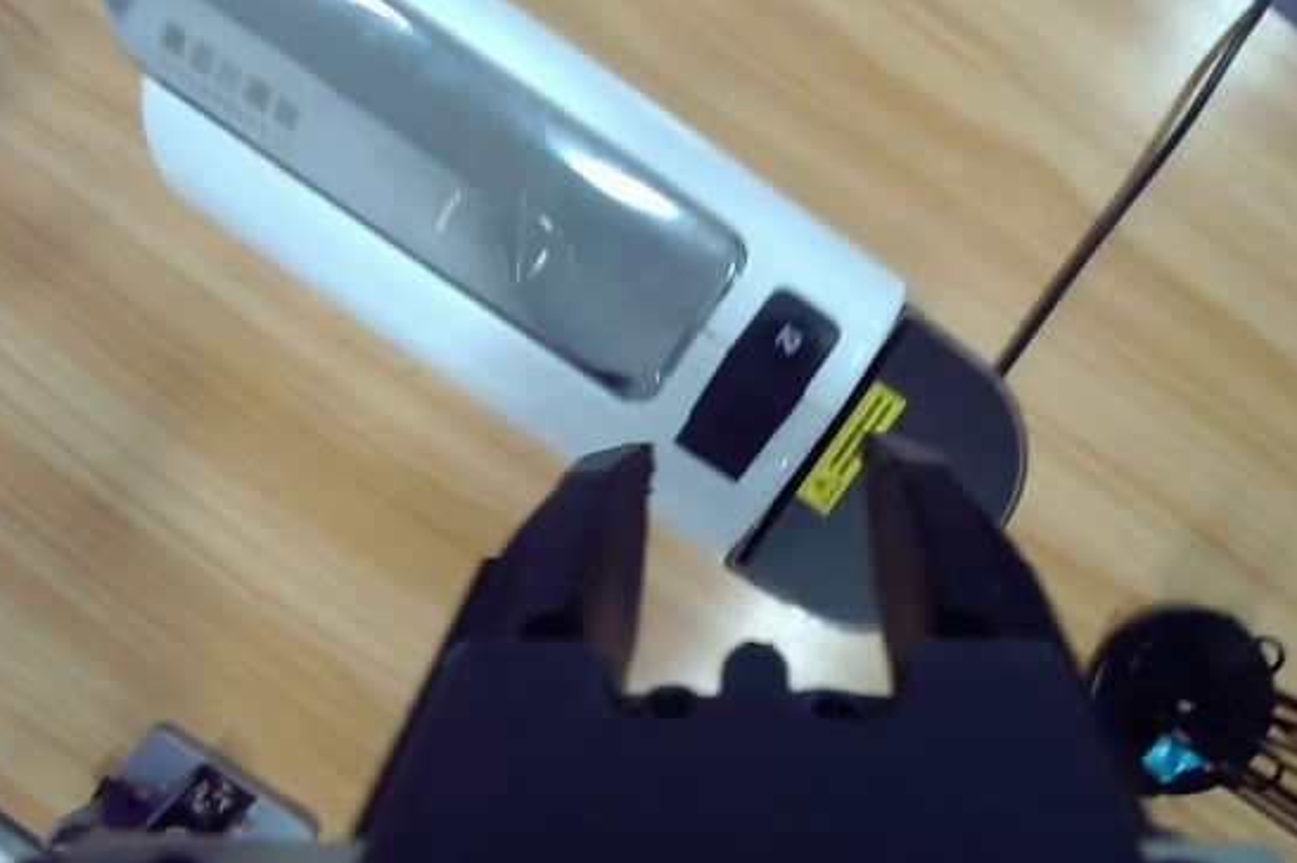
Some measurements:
Hey, how wide's the black button (millimetres)? A rough figure will do. Just the number. 20
Work out how long the black button is. (in millimetres) A rough figure will do. Just the number. 46
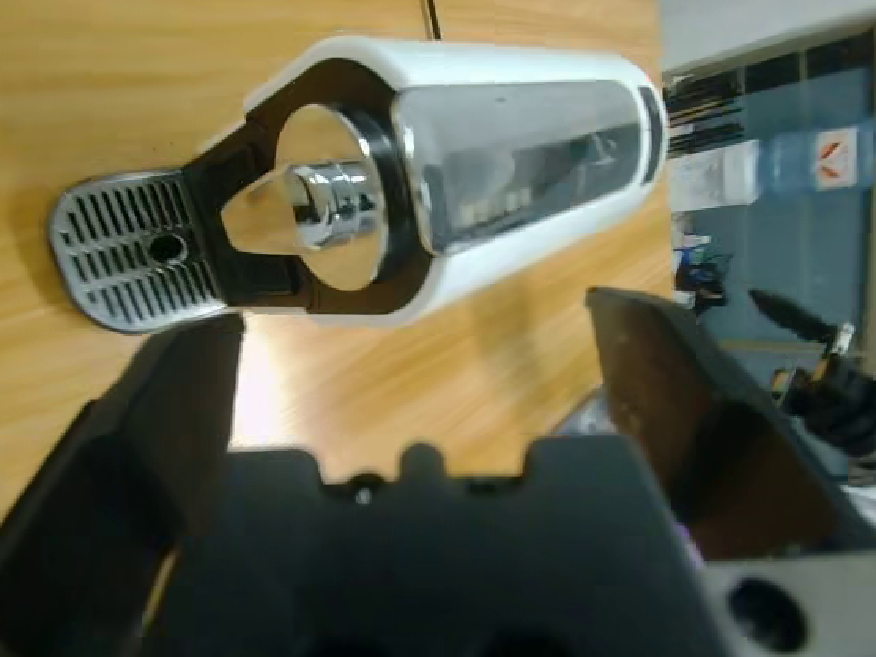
Hey, how wide's the coffee machine at (391, 175) (millimetres)? A rough figure will do. Just the number. 102
Work out how long the coffee machine at (391, 175) is. (in millimetres) A rough figure will do. Just the number. 300
